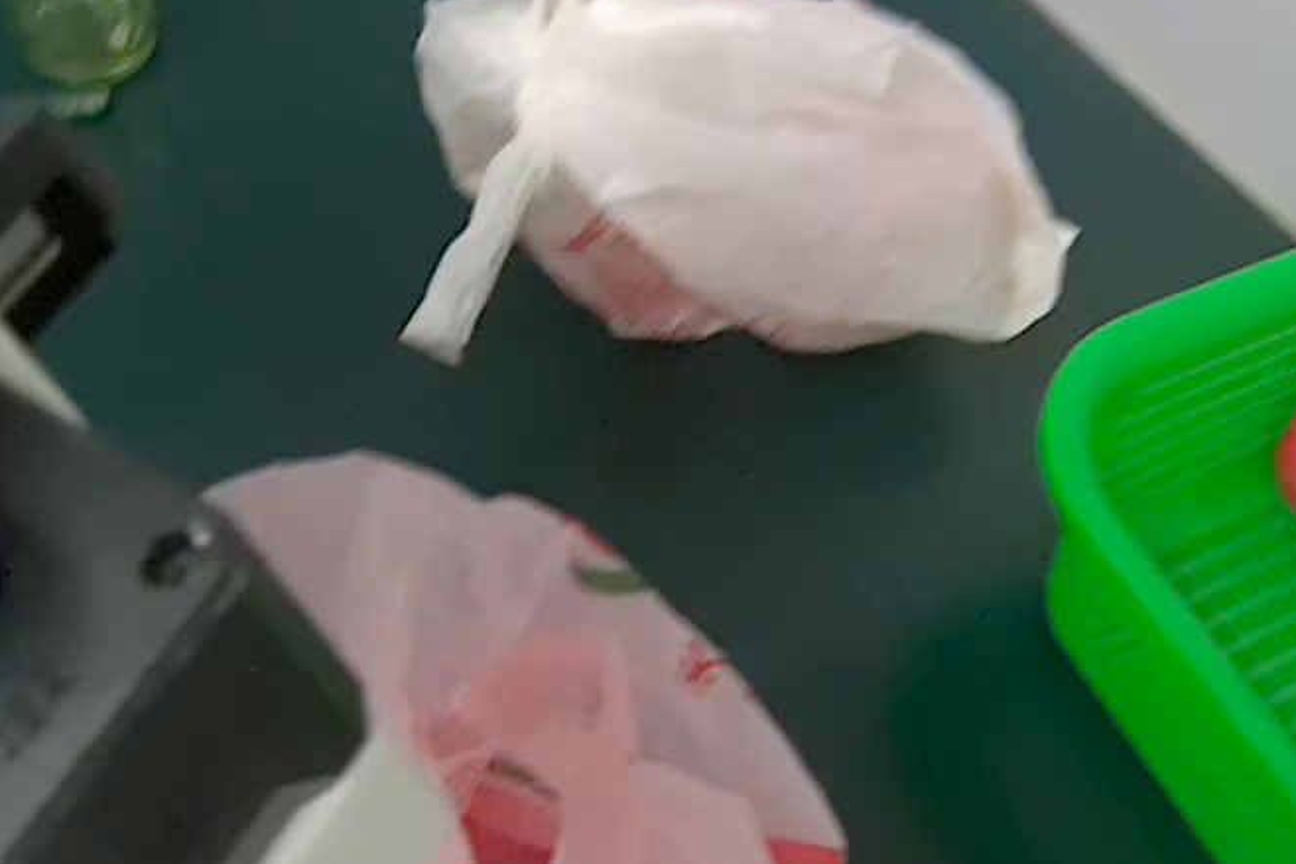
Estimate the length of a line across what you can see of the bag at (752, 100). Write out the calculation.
Physical span ≈ 21.7 cm
Edge pixels: (426, 109), (999, 94)
Span in pixels = √((999 - 426)² + (109 - 94)²) = 573 px
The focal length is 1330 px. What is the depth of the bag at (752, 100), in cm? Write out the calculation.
Depth = focal length · physical span / span in pixels = 1330 · 21.7 / 573 = 50.4 cm
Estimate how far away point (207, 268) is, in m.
0.562
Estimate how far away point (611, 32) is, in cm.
47.7
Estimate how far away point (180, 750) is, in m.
0.098
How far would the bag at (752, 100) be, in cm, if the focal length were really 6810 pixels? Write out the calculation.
Depth = focal length · physical span / span in pixels = 6810 · 21.7 / 573 = 257.9 cm
